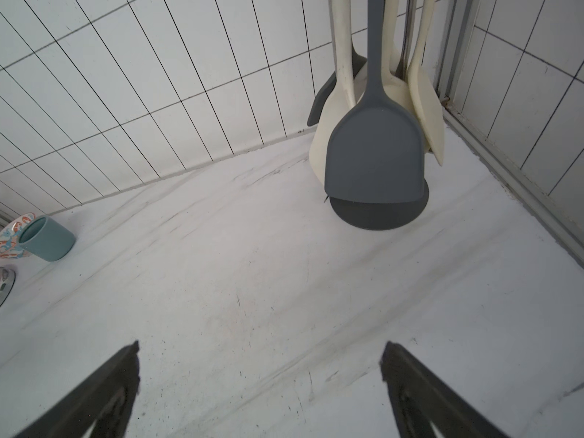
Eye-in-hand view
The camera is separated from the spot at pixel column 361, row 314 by 30.7 cm.
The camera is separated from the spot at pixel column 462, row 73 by 50.4 cm.
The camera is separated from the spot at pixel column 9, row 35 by 36.1 cm.
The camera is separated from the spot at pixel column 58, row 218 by 58.0 cm.
